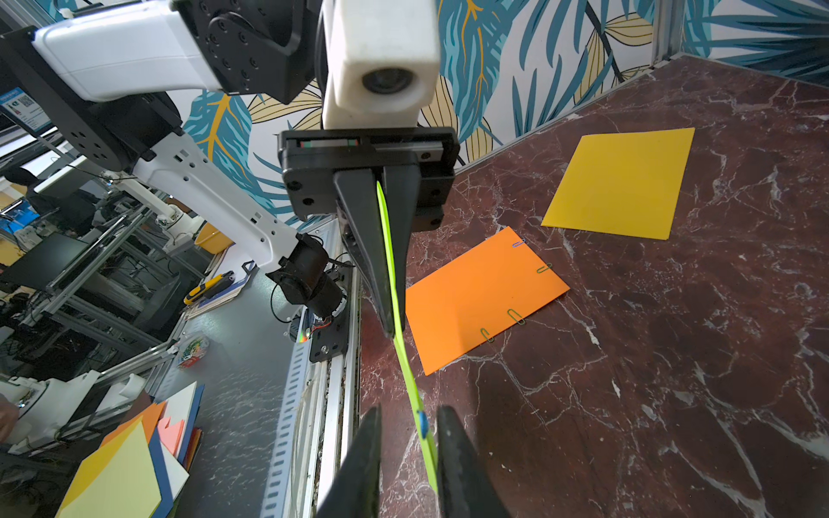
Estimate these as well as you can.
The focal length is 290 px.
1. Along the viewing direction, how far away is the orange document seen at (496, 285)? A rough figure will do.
around 0.42 m
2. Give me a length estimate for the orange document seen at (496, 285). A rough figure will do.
around 0.21 m
